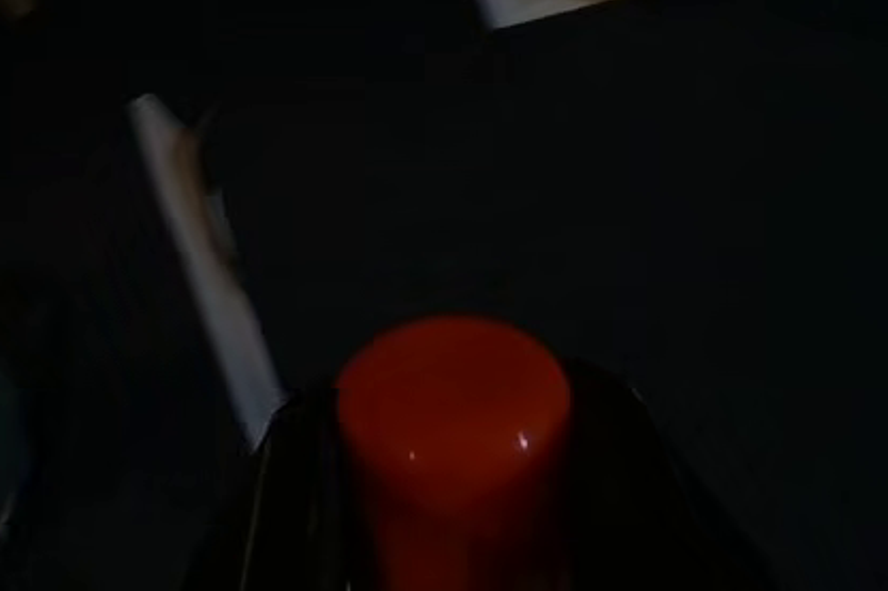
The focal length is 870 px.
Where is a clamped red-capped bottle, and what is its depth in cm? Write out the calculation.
Pixel: (451, 408)
Endpoints: (359, 523), (558, 523)
Size in pixels = 558 − 359 = 199 px
Real size ≈ 2.0 cm
Distance = focal length × real size ÷ size in pixels = 870 × 2.0 ÷ 199 = 8.7 cm
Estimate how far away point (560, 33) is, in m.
0.785
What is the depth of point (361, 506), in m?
0.084
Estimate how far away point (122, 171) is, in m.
0.653
